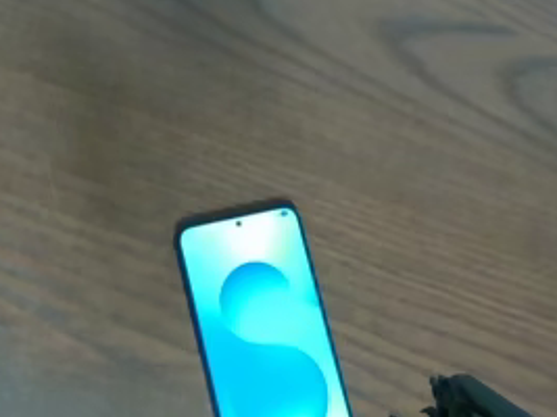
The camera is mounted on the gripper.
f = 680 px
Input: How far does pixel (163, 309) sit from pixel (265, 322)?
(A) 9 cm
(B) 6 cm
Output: B
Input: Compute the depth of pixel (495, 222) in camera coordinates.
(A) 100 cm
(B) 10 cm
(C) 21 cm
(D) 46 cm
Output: D
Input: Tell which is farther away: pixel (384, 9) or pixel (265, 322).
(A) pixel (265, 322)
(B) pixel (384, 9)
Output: B
